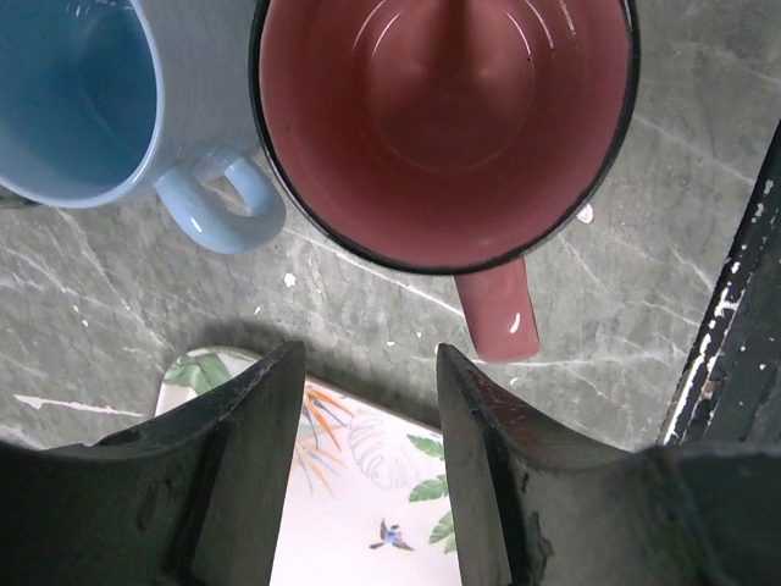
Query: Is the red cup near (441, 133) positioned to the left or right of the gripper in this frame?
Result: right
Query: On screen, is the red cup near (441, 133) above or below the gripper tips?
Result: above
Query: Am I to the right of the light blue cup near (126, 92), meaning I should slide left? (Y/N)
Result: Y
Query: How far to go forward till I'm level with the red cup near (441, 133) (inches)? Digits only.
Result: 4.5
